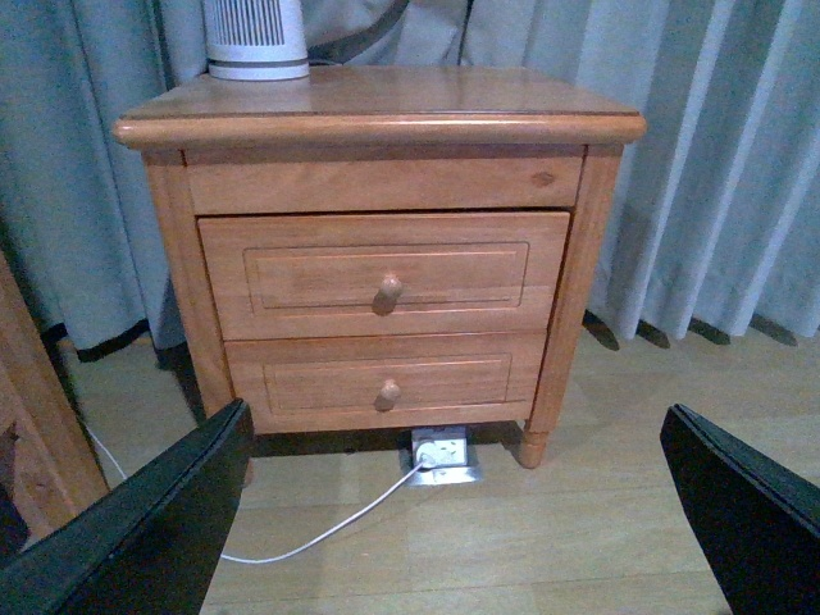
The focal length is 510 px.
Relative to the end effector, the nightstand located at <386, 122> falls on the left.
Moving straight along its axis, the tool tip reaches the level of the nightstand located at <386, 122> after 37.8 centimetres.
